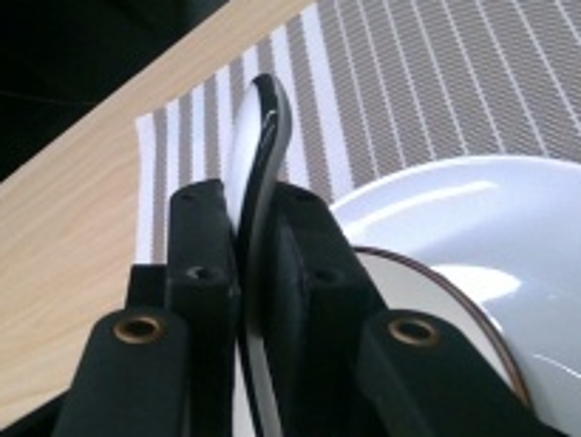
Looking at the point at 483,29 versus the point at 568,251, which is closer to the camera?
the point at 568,251

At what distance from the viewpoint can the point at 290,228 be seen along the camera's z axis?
9.1cm

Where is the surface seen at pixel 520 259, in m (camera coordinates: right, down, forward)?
(0.075, 0.013, 0.224)

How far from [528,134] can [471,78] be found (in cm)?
4.0

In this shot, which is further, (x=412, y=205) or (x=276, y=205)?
(x=412, y=205)

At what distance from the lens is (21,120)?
1522 millimetres

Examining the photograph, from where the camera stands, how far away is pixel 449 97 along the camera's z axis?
0.28m

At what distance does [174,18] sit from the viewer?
1.76 m

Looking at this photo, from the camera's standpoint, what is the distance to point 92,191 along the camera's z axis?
0.43m

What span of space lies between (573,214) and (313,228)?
147mm

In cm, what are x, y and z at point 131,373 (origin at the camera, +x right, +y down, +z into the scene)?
(-1.6, 1.6, 6.2)

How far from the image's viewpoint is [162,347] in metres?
0.07

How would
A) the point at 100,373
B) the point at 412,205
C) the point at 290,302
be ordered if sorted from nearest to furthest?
1. the point at 100,373
2. the point at 290,302
3. the point at 412,205

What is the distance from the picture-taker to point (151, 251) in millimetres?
361

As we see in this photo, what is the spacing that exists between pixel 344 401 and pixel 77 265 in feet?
1.19

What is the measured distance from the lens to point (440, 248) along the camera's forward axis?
0.785 ft

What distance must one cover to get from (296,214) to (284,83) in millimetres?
262
